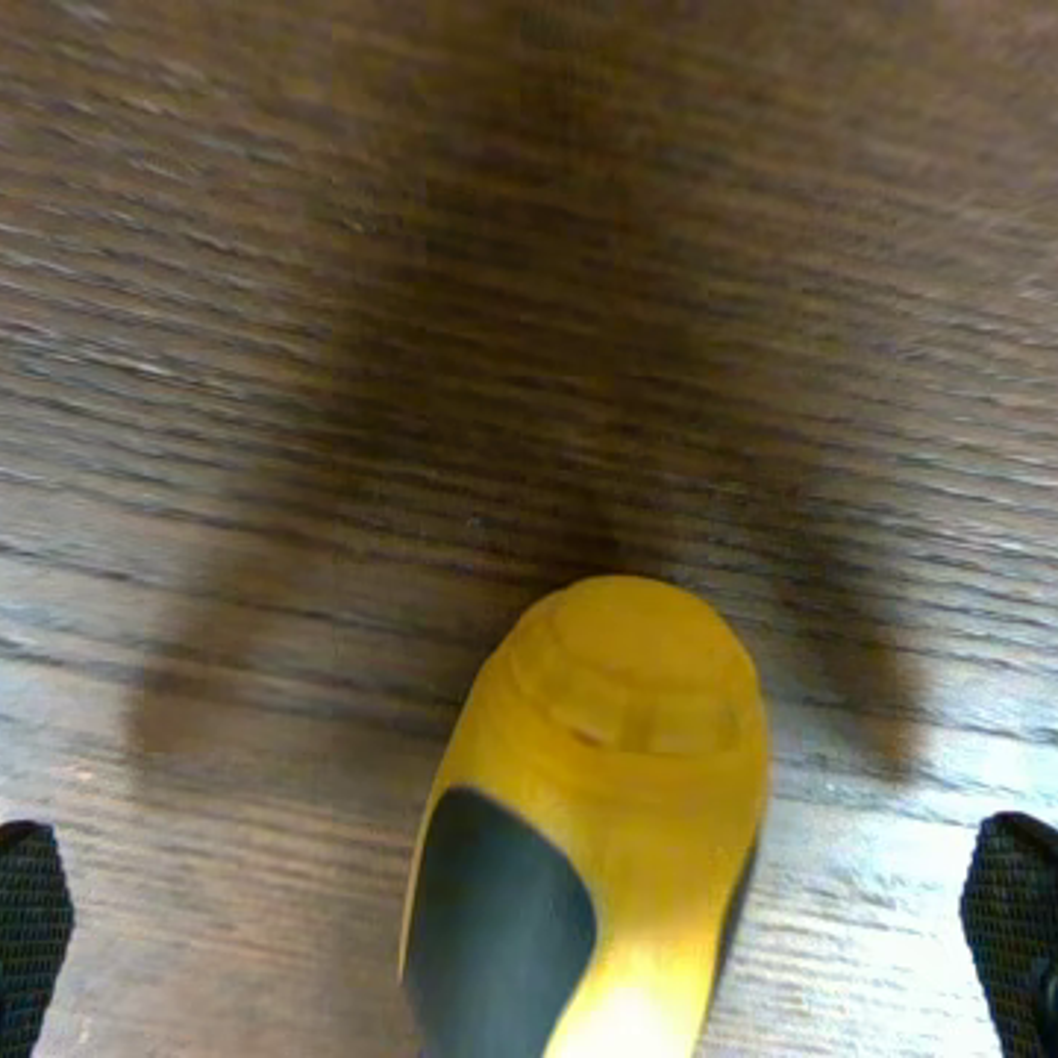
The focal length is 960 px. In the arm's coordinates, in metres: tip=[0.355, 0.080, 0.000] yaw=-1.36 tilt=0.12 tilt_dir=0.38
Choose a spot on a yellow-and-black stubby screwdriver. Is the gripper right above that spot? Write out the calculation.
Yellow-and-black stubby screwdriver: at (601, 780)
Where the gripper would land: (514, 868)
Gap right in the picture: about 0.007 m
Gap up in the picture: about 0.022 m
Picture right, in the arm's axes = (cos(yaw), sin(yaw)) = (cos(-1.36), sin(-1.36)) = (0.209, -0.978)
Picture up, in the arm's axes = (-sin(yaw), cos(yaw)) = (0.978, 0.209)
Move = gap right * picture right + gap up * picture up = 0.007 * (0.209, -0.978) + 0.022 * (0.978, 0.209) = (0.023, -0.002) m
Target = tip + move = (0.355, 0.080) + (0.023, -0.002) = (0.378, 0.078) m
Distance to move = sqrt(0.023^2 + (-0.002)^2) = 0.023 m
Lined up (within 0.02 m)? 0.023 >= 0.02, so no
